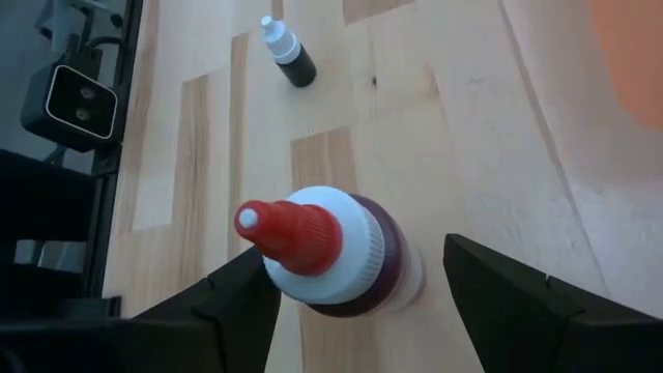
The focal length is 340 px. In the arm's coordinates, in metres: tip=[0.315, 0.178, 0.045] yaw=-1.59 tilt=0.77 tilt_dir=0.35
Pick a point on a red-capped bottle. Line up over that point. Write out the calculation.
Red-capped bottle: at (330, 257)
Going straight down, the gripper lands at: (365, 245)
Gap right in the image ≈ -0.001 m
Gap up in the image ≈ -0.007 m
Image right, in the arm's axes = (cos(yaw), sin(yaw)) = (cos(-1.59), sin(-1.59)) = (-0.019, -1.000)
Image up, in the arm's axes = (-sin(yaw), cos(yaw)) = (1.000, -0.019)
Move = gap right × image right + gap up × image up = -0.001 × (-0.019, -1.000) + (-0.007) × (1.000, -0.019) = (-0.007, 0.001) m
Goal = tip + move = (0.315, 0.178) + (-0.007, 0.001) = (0.308, 0.179) m
Distance to move = √((-0.007)² + 0.001²) = 0.007 m
Already lined up (within 0.02 m)? 0.007 < 0.02, so yes
